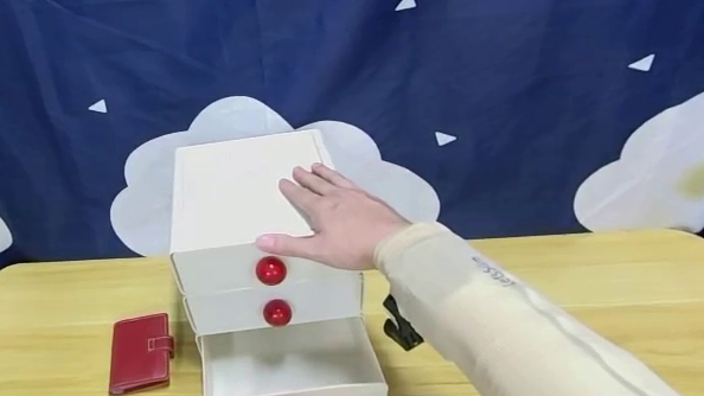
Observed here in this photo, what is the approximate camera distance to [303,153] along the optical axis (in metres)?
0.64

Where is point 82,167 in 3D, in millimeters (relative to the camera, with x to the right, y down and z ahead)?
(-365, -44, 701)

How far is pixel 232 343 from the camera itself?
0.68 meters

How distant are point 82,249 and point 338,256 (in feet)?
1.64

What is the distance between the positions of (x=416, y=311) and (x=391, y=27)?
36.2cm

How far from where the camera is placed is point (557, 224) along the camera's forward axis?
0.83 metres

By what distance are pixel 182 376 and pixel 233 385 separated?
68mm

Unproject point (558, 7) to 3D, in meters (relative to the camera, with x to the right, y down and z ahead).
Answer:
(0.211, -0.224, 0.640)

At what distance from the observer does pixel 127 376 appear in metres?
0.62

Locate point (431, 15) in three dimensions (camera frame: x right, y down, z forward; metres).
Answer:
(0.085, -0.224, 0.640)

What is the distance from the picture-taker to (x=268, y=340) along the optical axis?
686 millimetres

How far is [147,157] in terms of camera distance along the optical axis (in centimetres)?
72.1

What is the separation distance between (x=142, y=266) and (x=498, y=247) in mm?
512

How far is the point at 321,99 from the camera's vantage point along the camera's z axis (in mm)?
685

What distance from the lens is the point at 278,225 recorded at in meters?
0.54

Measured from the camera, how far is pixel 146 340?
0.65 metres
